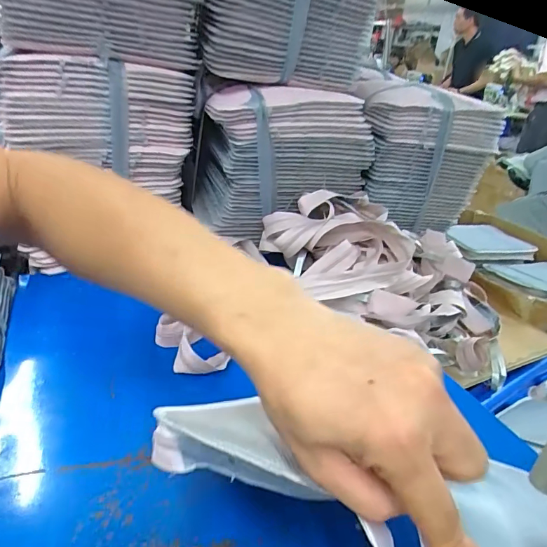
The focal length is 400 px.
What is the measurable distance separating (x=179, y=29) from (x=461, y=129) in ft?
1.94

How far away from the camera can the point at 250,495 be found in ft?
1.22

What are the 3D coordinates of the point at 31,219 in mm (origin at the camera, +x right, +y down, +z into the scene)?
(-171, -38, 286)

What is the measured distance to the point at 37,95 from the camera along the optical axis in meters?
0.63

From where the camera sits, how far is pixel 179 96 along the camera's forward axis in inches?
26.71

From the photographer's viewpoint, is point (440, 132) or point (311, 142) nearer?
point (311, 142)

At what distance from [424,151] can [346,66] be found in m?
0.24

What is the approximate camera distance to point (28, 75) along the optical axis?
615 mm

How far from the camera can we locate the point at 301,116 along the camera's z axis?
72.5 centimetres

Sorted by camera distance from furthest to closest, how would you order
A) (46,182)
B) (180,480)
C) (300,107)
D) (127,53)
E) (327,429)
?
(300,107) → (127,53) → (180,480) → (46,182) → (327,429)

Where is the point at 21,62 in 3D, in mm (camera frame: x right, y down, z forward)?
(-384, -322, 616)

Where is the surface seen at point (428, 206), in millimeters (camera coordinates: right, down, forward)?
(356, -153, 927)

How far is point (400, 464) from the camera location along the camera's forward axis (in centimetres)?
17.1

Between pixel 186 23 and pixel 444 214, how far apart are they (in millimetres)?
679

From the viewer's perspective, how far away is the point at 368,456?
17.5cm

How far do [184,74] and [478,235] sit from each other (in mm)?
1082

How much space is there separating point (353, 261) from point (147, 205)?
458 millimetres

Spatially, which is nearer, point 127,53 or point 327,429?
point 327,429

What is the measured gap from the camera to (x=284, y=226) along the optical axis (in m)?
0.74

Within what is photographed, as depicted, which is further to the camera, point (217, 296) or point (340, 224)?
point (340, 224)

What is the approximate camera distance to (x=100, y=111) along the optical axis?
627 mm

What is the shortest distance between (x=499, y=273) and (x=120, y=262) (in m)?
1.25

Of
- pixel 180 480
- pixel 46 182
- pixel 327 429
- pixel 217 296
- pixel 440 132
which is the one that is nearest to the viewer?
pixel 327 429
